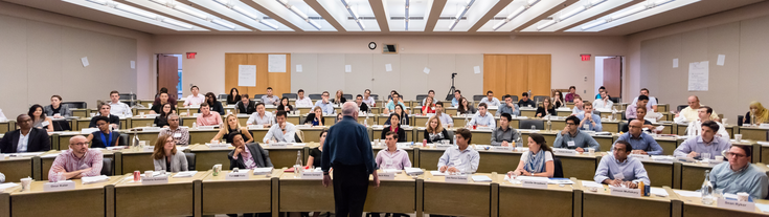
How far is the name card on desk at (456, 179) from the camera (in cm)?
375.2
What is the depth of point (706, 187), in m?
3.27
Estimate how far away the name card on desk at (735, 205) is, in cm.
302.1
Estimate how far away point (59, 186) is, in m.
3.43
